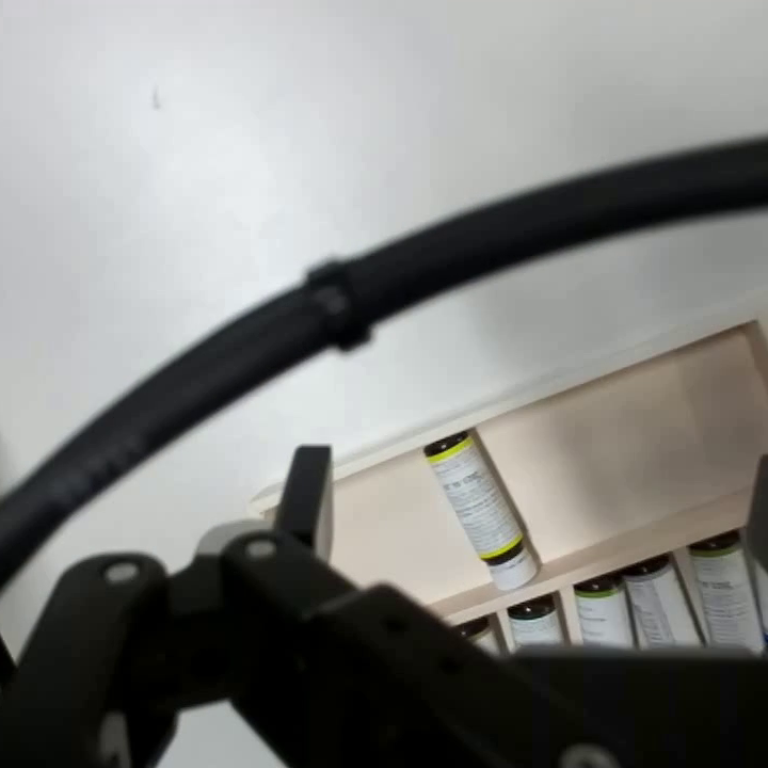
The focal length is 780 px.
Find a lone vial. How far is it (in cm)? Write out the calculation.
Location: (478, 505)
Endpoints: (446, 437), (524, 585)
Size in the image = √((524 - 446)² + (585 - 437)²) = 167 px
Actual size ≈ 8.1 cm
Distance from the camera = focal length · actual size / size in the image = 780 · 8.1 / 167 = 37.8 cm
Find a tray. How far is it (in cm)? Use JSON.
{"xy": [661, 415], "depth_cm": 37.7}
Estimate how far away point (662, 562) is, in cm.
37.2
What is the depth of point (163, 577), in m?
0.109
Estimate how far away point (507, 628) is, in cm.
38.8
